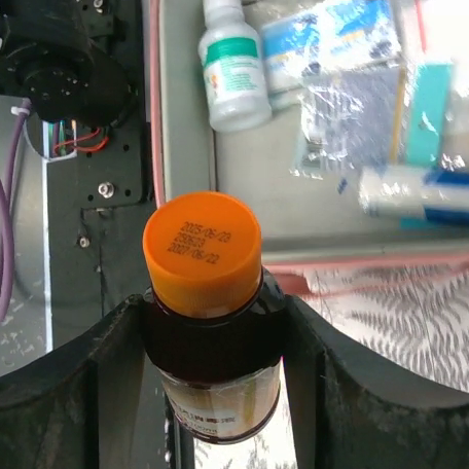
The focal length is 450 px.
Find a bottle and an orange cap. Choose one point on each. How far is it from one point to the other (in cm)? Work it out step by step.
Bottle: pixel (213, 305), depth ≈ 10.9 cm
Orange cap: pixel (201, 238), depth ≈ 10.8 cm
Offset in the image plane ≈ 1.7 cm
Depth offset = 10.9 - 10.8 = 0.1 cm
Distance = sqrt(offset in the image plane^2 + depth offset^2) = sqrt(1.7^2 + 0.1^2) = 1.7 cm
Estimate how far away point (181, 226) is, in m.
0.11
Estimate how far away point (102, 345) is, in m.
0.10
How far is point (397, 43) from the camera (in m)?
0.28
